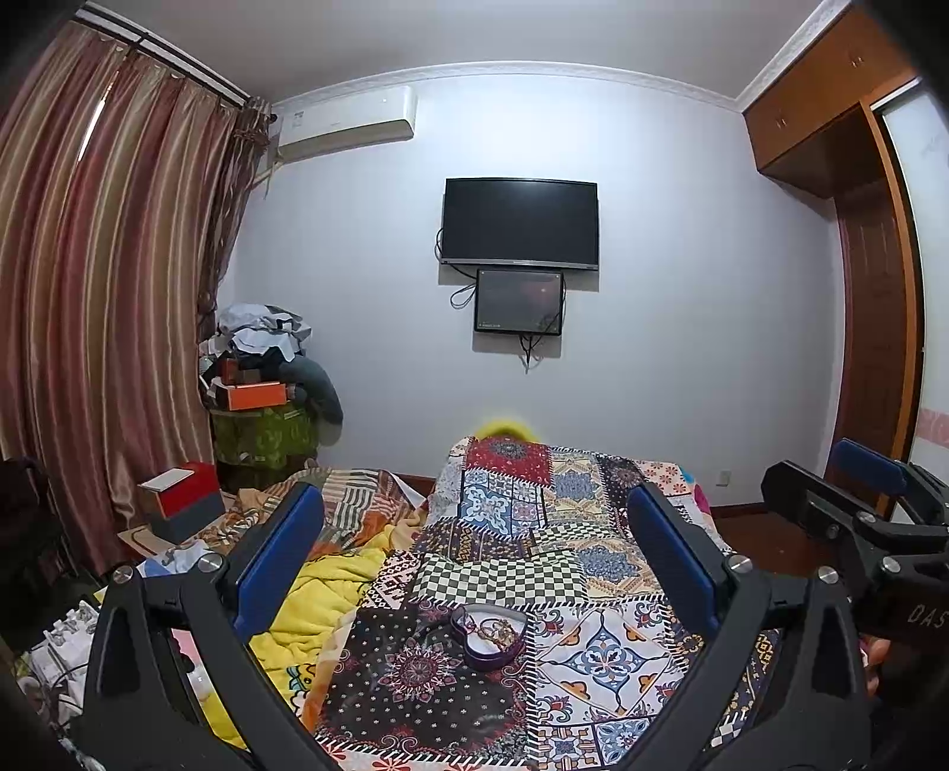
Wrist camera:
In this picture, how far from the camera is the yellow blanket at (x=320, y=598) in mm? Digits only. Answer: 477
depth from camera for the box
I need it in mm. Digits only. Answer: 376
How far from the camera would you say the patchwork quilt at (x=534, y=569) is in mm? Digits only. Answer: 529
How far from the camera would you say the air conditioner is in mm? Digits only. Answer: 1520
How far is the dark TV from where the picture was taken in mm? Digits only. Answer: 1559
